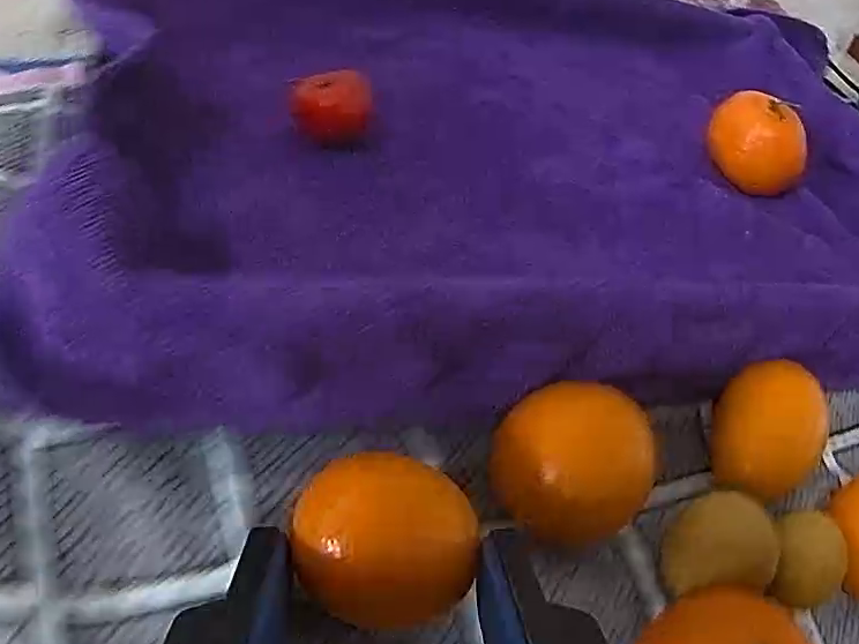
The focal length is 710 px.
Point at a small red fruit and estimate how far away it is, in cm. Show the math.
Location: (334, 106)
Endpoints: (291, 108), (372, 108)
Apparent size = 372 - 291 = 81 px
Physical size ≈ 2.4 cm
Distance from the camera = focal length · physical size / apparent size = 710 · 2.4 / 81 = 21.0 cm
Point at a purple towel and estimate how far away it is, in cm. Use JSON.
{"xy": [532, 221], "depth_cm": 20.9}
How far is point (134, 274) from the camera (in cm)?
11.8
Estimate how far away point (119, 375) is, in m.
0.13
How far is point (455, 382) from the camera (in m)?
0.15
